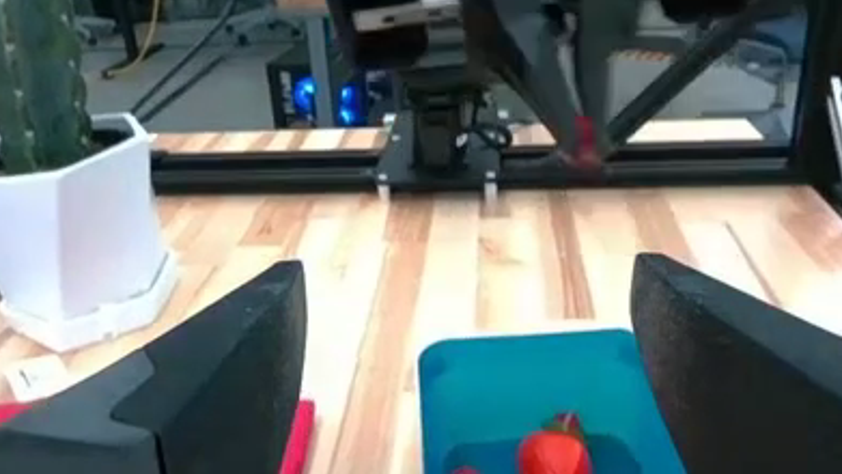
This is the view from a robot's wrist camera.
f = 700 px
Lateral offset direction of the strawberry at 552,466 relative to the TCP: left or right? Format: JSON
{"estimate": "right"}
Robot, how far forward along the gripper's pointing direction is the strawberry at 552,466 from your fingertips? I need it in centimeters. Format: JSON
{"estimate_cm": 18.2}
